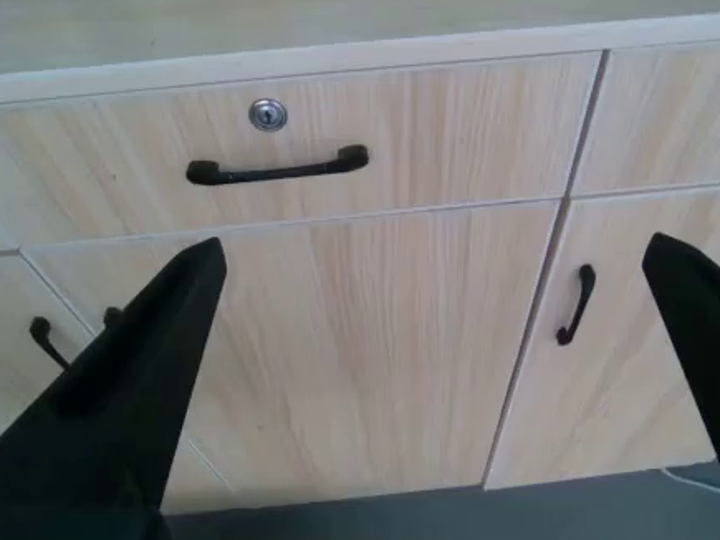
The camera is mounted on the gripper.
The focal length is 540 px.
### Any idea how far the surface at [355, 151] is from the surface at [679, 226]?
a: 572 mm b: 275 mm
b

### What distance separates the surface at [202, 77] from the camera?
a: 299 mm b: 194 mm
a

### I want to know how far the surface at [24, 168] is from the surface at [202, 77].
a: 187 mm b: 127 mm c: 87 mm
b

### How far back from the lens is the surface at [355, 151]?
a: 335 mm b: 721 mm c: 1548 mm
a

